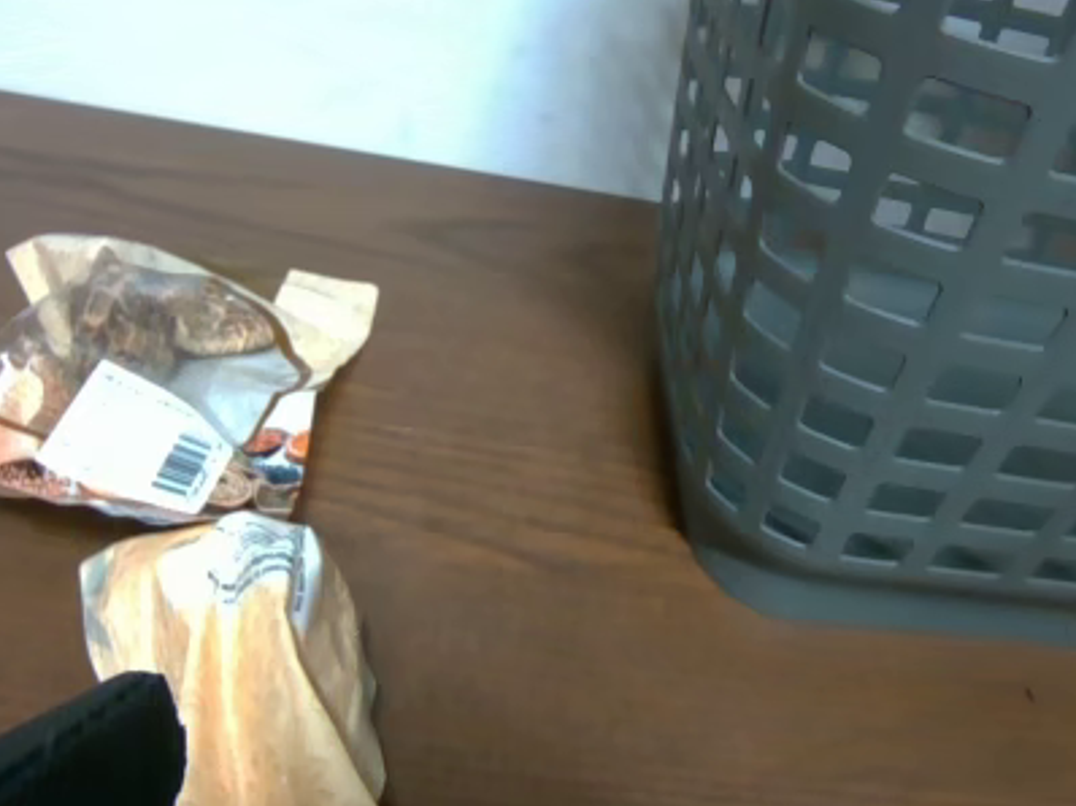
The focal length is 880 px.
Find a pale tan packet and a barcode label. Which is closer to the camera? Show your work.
Pale tan packet: pixel (220, 607), depth ≈ 21.7 cm
Barcode label: pixel (136, 444), depth ≈ 27.4 cm
Comparison: 21.7 < 27.4
Closer to the camera: pale tan packet
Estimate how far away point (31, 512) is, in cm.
29.4
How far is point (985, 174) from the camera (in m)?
0.194
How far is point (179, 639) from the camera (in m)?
0.218
